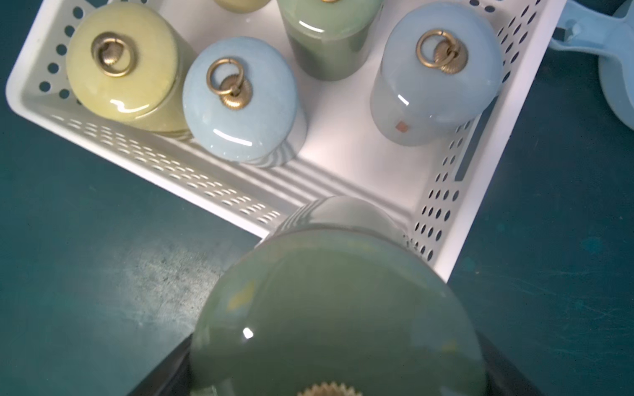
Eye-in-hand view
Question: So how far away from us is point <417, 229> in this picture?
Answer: Around 10.7 inches

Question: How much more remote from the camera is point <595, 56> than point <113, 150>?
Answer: Around 2.4 inches

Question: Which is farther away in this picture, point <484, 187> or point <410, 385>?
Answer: Point <484, 187>

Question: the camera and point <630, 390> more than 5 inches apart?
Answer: Yes

